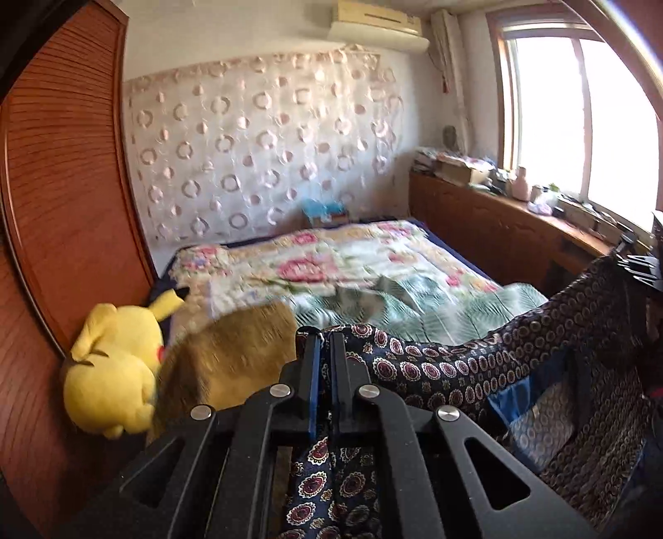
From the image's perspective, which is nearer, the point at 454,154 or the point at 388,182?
the point at 454,154

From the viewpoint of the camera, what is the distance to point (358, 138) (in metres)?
1.821

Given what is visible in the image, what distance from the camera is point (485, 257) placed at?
4.895ft

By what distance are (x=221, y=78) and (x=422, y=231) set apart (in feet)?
5.858

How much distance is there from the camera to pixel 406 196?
218.1 centimetres

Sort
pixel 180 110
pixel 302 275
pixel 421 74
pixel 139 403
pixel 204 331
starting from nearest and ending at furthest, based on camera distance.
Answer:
1. pixel 204 331
2. pixel 139 403
3. pixel 302 275
4. pixel 180 110
5. pixel 421 74

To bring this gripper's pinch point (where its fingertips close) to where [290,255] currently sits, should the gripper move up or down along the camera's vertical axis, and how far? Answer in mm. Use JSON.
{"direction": "up", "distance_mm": 152}

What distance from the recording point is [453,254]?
3.989 ft

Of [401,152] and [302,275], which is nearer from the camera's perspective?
[302,275]

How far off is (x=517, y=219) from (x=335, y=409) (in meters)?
1.633

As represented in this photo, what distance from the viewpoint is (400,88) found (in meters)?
1.660

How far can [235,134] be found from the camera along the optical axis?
1.580 meters

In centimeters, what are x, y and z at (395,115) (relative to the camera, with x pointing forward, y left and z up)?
(178.0, -59.2, 137.9)

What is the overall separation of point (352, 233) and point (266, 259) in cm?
50.7

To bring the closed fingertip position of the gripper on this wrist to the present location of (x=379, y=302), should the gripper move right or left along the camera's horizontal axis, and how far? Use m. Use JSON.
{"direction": "right", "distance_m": 0.169}

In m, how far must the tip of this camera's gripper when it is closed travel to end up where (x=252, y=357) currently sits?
0.183

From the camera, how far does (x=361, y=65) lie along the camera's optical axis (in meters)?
1.502

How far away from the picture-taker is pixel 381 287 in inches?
36.12

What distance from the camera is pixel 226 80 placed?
1.342 metres

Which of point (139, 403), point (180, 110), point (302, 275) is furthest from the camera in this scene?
point (180, 110)

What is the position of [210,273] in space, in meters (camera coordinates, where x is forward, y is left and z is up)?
(1.101, 0.529, 0.025)

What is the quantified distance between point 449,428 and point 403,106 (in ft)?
7.754

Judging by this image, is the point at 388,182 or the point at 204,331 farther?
the point at 388,182

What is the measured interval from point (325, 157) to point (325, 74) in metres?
0.712

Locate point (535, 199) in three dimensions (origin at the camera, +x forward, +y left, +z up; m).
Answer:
(1.162, -1.346, 0.511)

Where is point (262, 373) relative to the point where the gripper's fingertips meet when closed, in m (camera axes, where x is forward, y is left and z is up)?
(0.137, 0.070, -0.071)

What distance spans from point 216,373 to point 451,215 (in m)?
1.920
